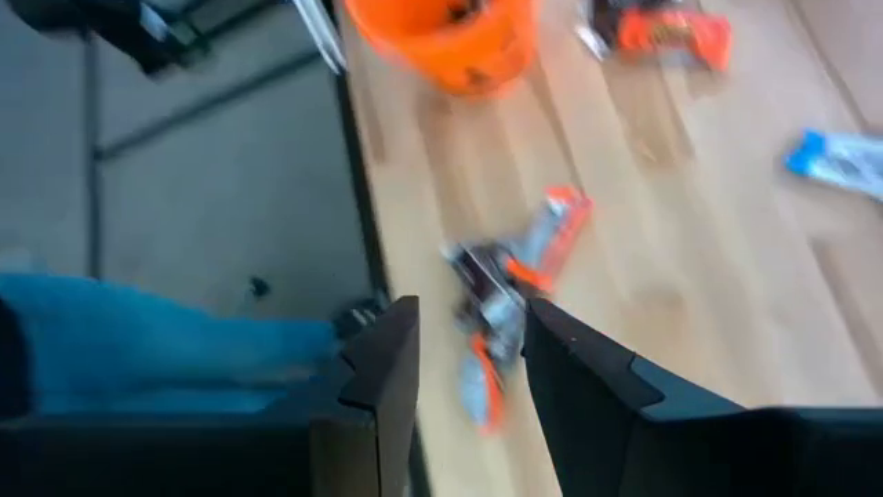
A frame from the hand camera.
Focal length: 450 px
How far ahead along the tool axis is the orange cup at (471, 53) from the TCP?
Roughly 26 centimeters.
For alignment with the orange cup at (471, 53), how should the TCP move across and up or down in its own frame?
Right: 1 centimeter / up: 7 centimeters.
